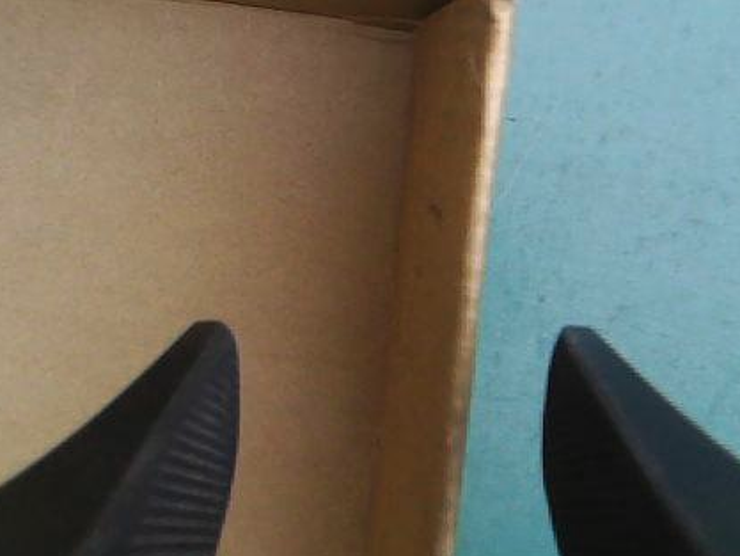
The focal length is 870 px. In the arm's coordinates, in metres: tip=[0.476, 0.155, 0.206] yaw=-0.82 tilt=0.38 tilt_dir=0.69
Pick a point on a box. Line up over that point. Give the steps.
Box: at (133, 100)
Going straight down, the gripper lands at: (374, 281)
Gap right in the picture: about -0.065 m
Gap up in the picture: about 0.047 m
Picture right, in the arm's axes = (cos(yaw), sin(yaw)) = (cos(-0.82), sin(-0.82)) = (0.682, -0.731)
Picture up, in the arm's axes = (-sin(yaw), cos(yaw)) = (0.731, 0.682)
Move = gap right * picture right + gap up * picture up = -0.065 * (0.682, -0.731) + 0.047 * (0.731, 0.682) = (-0.010, 0.080) m
Goal = tip + move = (0.476, 0.155) + (-0.010, 0.080) = (0.466, 0.235) m
Distance to move = sqrt((-0.010)^2 + 0.080^2) = 0.081 m
Lined up to begin with (within 0.02 m)? 0.081 >= 0.02, so no
